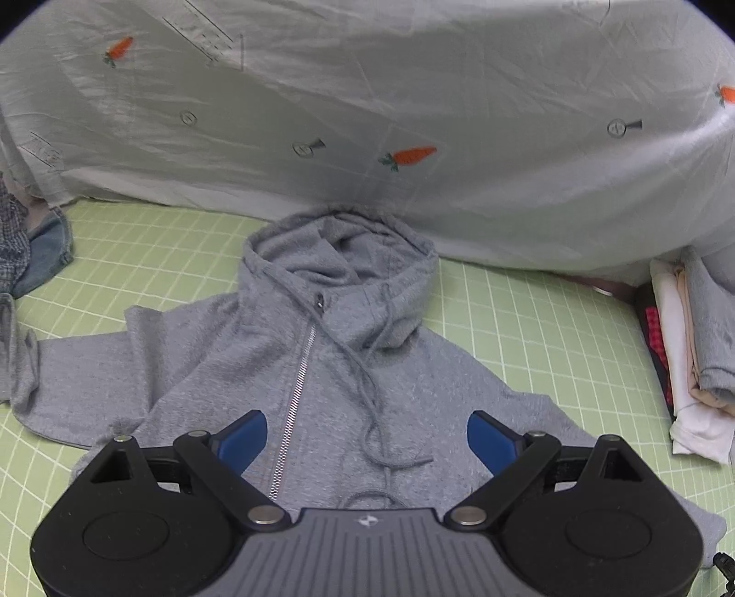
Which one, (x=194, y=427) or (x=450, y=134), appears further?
(x=450, y=134)

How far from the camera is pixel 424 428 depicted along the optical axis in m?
0.324

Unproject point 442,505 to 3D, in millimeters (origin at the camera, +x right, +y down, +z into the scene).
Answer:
(67, 149, 272)

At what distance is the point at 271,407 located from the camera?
0.997 ft

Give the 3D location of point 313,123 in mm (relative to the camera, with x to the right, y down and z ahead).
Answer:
(-66, -265, 366)

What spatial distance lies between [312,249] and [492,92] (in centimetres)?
28.8

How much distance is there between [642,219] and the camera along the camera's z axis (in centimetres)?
35.8

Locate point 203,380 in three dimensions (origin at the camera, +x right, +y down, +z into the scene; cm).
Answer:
(-15.4, 4.2, 29.8)

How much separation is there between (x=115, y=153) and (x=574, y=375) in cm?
82.2

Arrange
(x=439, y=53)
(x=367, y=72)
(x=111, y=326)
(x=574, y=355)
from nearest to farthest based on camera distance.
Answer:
1. (x=439, y=53)
2. (x=367, y=72)
3. (x=111, y=326)
4. (x=574, y=355)

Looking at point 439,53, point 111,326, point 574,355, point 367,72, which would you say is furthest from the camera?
point 574,355

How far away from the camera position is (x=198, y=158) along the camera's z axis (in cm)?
43.5

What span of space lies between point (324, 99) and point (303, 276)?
0.219 metres

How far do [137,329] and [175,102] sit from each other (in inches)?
13.15

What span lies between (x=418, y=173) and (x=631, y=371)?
45.8 centimetres

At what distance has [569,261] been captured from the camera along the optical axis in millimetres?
460

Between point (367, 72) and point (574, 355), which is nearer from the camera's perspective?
point (367, 72)

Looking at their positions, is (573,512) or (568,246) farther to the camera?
(568,246)

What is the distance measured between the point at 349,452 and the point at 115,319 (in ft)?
1.056

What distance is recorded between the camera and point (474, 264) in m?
0.516

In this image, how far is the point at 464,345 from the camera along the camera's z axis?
409 mm

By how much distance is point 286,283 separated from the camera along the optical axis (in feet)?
1.183

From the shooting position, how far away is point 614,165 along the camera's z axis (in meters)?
0.312
